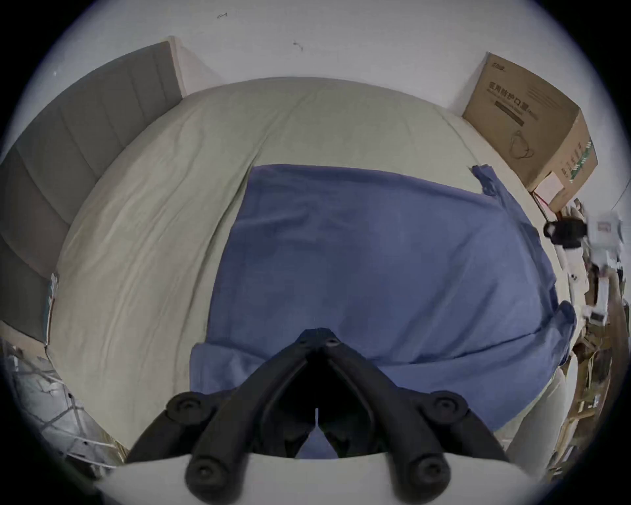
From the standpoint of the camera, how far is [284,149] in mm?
267

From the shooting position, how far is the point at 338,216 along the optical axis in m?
0.212

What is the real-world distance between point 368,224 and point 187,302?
0.694ft

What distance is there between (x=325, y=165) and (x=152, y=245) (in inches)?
10.12

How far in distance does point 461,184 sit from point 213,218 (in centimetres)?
41.4

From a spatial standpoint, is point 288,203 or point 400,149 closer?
point 288,203

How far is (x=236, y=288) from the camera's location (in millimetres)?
164

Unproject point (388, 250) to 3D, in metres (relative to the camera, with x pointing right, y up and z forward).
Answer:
(0.080, 0.003, 0.195)

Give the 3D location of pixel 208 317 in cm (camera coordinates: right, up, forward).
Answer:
(-9.9, -5.9, 14.8)

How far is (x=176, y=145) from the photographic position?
0.931ft

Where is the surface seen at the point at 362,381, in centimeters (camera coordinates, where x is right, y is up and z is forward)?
(1.8, -4.8, 5.8)

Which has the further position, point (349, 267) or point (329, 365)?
point (349, 267)

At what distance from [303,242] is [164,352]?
18.5cm

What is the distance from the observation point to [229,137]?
0.286 meters

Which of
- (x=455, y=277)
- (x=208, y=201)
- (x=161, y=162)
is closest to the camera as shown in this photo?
(x=455, y=277)

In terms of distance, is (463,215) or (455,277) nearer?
(455,277)

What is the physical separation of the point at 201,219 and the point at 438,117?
32.44 inches

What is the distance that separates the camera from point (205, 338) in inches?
5.47

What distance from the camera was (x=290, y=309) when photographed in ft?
0.535

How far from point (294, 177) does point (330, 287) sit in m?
0.151

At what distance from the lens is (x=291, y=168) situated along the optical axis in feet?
0.788

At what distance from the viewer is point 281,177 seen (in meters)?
0.232

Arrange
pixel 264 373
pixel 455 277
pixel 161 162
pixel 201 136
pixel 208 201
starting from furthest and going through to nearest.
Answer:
pixel 201 136 → pixel 161 162 → pixel 208 201 → pixel 455 277 → pixel 264 373
